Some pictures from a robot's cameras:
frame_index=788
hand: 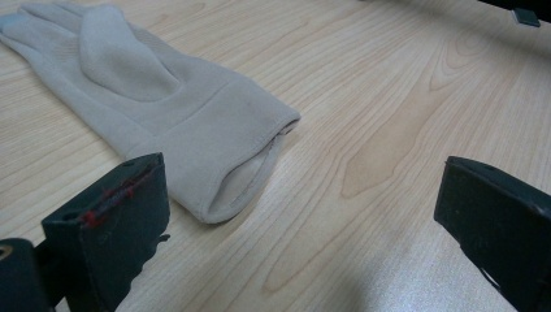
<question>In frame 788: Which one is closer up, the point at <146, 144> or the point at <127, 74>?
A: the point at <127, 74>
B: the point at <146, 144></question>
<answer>B: the point at <146, 144></answer>
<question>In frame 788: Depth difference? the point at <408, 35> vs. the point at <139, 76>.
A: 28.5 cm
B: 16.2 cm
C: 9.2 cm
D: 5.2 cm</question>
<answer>C: 9.2 cm</answer>
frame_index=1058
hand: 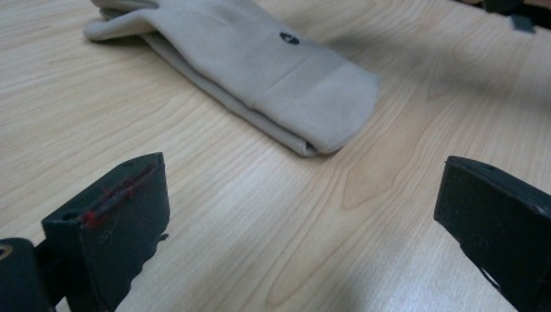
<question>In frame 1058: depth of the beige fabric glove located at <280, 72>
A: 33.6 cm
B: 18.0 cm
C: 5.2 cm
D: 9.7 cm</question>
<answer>B: 18.0 cm</answer>
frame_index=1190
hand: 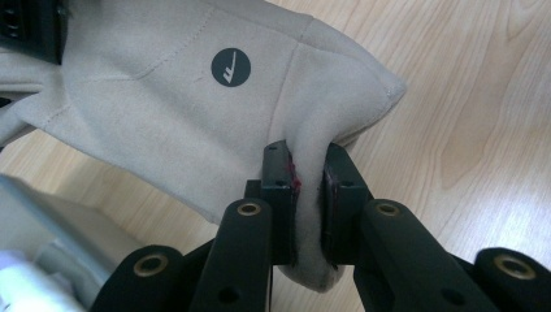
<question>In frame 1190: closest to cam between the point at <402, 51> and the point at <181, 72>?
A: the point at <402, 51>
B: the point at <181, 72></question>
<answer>B: the point at <181, 72></answer>
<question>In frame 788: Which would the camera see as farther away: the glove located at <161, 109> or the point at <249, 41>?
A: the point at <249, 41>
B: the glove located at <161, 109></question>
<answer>A: the point at <249, 41></answer>
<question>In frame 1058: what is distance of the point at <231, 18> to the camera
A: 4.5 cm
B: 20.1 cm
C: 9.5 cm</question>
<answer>B: 20.1 cm</answer>
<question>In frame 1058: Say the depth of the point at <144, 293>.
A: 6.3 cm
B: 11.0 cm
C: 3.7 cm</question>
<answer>B: 11.0 cm</answer>
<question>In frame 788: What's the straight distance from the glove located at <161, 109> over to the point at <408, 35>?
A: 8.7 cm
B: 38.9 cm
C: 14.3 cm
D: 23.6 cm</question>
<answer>D: 23.6 cm</answer>
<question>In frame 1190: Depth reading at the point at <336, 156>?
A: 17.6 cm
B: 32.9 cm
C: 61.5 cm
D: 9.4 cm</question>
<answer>D: 9.4 cm</answer>
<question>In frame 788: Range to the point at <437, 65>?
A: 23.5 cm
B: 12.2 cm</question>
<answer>A: 23.5 cm</answer>
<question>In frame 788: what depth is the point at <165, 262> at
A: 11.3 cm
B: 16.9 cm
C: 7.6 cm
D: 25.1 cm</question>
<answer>A: 11.3 cm</answer>
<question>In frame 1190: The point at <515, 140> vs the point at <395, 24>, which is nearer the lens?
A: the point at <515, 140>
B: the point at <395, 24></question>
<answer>A: the point at <515, 140></answer>
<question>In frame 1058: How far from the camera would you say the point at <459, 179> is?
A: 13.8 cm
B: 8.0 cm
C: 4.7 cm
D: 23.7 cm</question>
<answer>B: 8.0 cm</answer>
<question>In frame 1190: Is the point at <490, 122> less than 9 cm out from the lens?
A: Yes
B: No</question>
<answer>B: No</answer>
